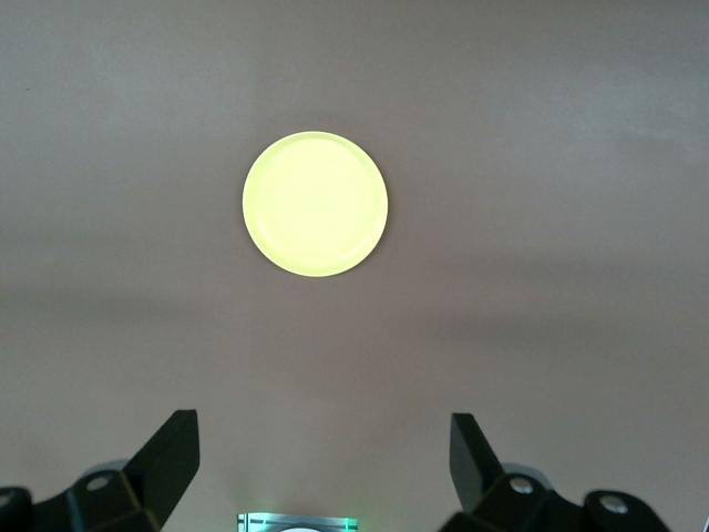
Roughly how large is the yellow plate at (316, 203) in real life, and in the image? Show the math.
Physical size ≈ 18.7 cm
Edges: (315, 131), (315, 276)
Size in pixels = 276 - 131 = 145 px
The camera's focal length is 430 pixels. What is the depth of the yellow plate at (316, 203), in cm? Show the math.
Distance = focal length · physical size / size in pixels = 430 · 18.7 / 145 = 55.5 cm
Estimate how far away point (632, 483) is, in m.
0.672
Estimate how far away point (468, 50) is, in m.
0.517
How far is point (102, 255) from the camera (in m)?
0.578
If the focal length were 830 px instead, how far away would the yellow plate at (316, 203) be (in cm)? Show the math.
Distance = focal length · physical size / size in pixels = 830 · 18.7 / 145 = 107.0 cm
